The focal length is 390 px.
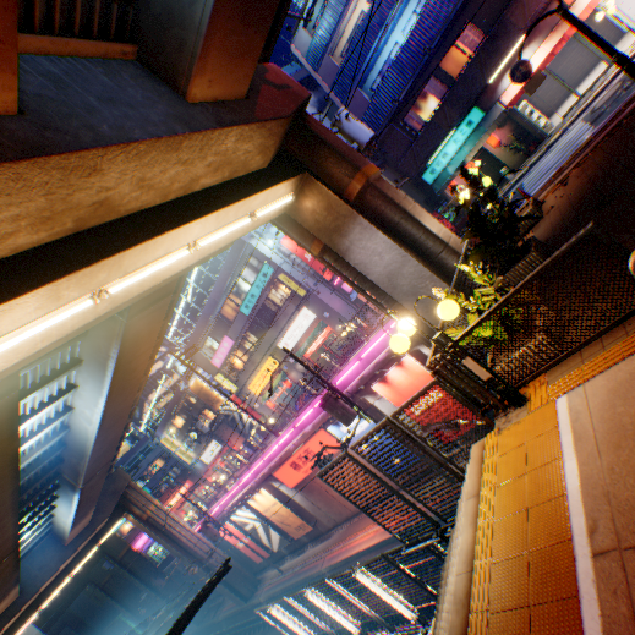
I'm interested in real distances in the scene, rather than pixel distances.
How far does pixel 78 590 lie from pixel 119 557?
1462 cm

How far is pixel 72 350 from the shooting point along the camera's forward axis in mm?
13838

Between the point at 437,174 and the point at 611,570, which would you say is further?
the point at 437,174

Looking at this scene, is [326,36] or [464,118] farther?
[326,36]

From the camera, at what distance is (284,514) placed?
26172 mm

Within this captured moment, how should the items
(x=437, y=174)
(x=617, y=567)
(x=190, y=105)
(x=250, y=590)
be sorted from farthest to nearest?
1. (x=250, y=590)
2. (x=437, y=174)
3. (x=190, y=105)
4. (x=617, y=567)

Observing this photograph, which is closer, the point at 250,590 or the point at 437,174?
the point at 437,174

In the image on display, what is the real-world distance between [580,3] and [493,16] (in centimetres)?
358

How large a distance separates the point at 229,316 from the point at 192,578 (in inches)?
1149

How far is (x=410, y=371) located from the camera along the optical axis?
16.5 m

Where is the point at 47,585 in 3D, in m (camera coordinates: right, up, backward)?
(-18.56, -18.44, -26.28)

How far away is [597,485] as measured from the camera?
346cm

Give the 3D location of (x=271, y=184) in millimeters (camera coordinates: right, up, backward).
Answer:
(-1221, 3503, -10585)

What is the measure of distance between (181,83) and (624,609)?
9.55 meters

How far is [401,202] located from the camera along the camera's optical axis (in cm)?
1237

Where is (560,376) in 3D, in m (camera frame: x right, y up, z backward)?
(3.22, -0.78, -5.08)

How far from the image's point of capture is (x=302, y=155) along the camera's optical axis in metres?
12.3

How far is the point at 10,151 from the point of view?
471 centimetres

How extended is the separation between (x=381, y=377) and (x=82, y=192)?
45.5 feet

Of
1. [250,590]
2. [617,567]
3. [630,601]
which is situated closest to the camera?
[630,601]

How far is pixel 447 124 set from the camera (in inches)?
829

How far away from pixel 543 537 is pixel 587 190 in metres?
8.64

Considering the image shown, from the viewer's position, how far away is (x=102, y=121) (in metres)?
6.01
